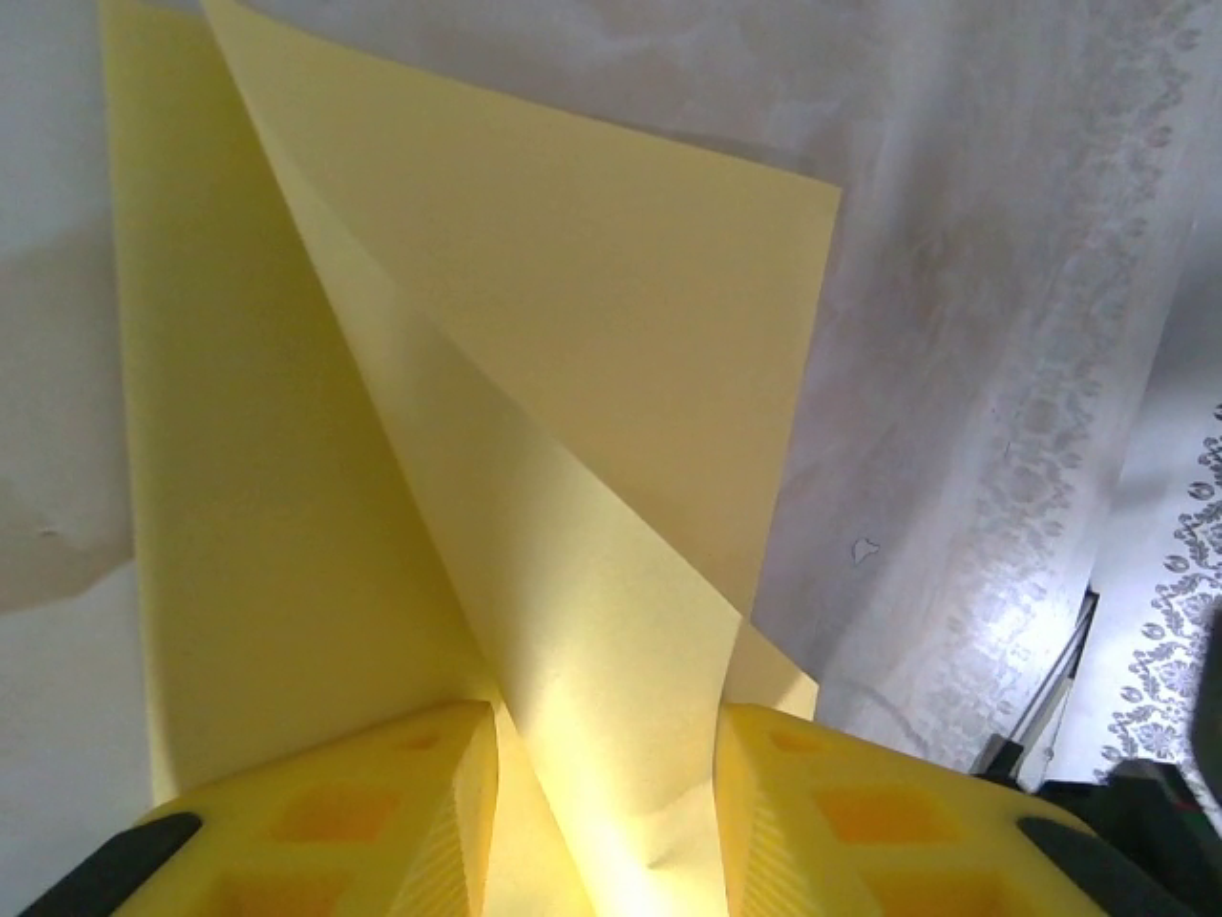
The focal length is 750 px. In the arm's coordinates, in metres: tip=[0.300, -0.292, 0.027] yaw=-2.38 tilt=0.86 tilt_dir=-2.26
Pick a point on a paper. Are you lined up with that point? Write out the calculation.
Paper: pixel (569, 297)
Where the gripper would land if it went straight down: (571, 718)
Offset right in the picture: about 0.006 m
Offset up in the picture: about 0.052 m
Picture right, in the arm's axes = (cos(yaw), sin(yaw)) = (cos(-2.38), sin(-2.38)) = (-0.724, -0.690)
Picture up, in the arm's axes = (-sin(yaw), cos(yaw)) = (0.690, -0.724)
Move = offset right * picture right + offset up * picture up = 0.006 * (-0.724, -0.690) + 0.052 * (0.690, -0.724) = (0.032, -0.042) m
New position = tip + move = (0.300, -0.292) + (0.032, -0.042) = (0.332, -0.334) m
Distance to move = sqrt(0.032^2 + (-0.042)^2) = 0.053 m
Lined up (within 0.02 m)? 0.053 >= 0.02, so no
